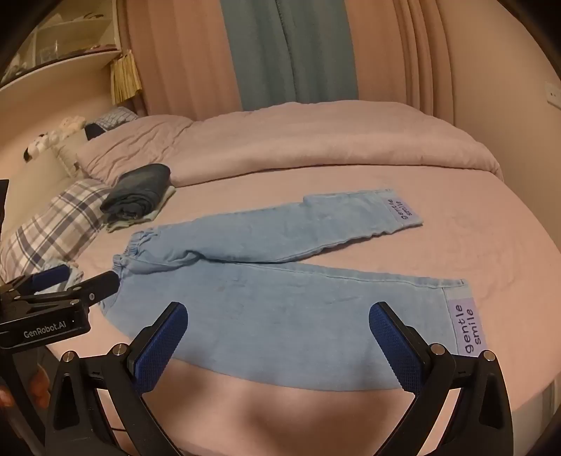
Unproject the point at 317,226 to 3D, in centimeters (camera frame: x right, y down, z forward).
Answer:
(6.6, -2.1, 37.4)

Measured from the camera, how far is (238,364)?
0.220m

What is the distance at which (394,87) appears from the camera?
96.7 centimetres

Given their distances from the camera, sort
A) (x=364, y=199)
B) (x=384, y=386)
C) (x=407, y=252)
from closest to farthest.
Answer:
(x=384, y=386) < (x=407, y=252) < (x=364, y=199)

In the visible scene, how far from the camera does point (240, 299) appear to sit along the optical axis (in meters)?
0.298

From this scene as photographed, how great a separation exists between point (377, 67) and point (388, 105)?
335mm

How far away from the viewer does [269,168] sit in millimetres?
635

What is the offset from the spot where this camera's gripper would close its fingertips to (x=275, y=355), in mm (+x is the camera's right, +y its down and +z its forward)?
(-7, 99, 95)

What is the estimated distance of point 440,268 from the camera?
264 millimetres

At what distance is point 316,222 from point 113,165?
37.34 inches

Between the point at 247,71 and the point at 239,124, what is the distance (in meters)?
0.457

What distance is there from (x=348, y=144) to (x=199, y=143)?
2.284 ft

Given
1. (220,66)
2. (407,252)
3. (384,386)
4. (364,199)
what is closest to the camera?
(384,386)

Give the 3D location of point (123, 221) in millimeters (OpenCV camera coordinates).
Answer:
(-505, -52, 559)

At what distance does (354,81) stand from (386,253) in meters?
1.238

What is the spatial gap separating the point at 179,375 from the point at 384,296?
288mm

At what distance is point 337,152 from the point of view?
1.854 feet

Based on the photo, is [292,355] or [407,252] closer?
[292,355]

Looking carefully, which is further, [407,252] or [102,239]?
[102,239]

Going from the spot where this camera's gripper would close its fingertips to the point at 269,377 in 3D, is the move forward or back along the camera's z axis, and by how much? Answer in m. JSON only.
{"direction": "forward", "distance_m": 0.073}

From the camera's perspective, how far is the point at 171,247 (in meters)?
0.397

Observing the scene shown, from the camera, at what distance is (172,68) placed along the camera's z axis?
1012 millimetres

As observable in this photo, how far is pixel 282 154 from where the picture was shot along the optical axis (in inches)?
23.46

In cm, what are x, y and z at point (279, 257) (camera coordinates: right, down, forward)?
(0.0, 3.0, 33.7)

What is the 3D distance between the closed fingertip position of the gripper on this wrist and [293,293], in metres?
0.167

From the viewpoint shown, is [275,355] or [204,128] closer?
[275,355]

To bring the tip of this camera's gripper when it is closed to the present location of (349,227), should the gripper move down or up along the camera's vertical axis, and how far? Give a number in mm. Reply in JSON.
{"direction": "up", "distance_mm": 55}
